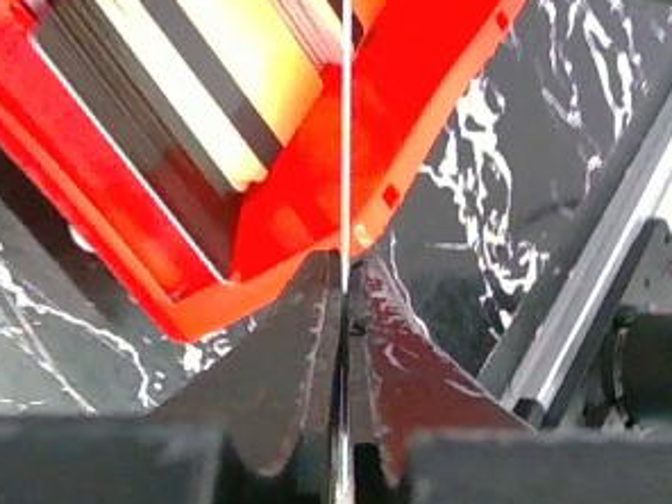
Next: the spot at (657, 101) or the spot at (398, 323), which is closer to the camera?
Pretty sure it's the spot at (398, 323).
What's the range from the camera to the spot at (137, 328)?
The depth is 28.9 centimetres.
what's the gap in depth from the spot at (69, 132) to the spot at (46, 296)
About 3.7 centimetres.
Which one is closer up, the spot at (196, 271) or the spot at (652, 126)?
The spot at (196, 271), by the look of it.
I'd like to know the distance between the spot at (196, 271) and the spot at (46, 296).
My estimate is 4.8 centimetres.
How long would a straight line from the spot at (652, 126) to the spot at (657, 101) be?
Approximately 2.1 centimetres.
